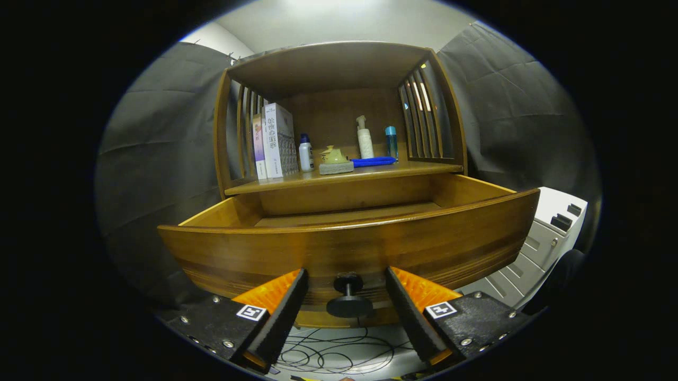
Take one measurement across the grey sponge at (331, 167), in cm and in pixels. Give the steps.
True size ~ 7.3 cm
Opposite edges: (319, 169), (353, 166)
Apparent size = sqrt((353 - 319)**2 + (169 - 166)**2) = 34 px
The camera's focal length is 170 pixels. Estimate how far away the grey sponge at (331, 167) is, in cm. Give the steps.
Depth = focal length * true size / apparent size = 170 * 7.3 / 34 = 36.5 cm
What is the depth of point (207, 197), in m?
0.713
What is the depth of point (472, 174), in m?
0.871
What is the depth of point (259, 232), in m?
0.133
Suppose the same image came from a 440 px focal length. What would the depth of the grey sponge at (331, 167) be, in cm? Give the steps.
Depth = focal length * true size / apparent size = 440 * 7.3 / 34 = 94.5 cm
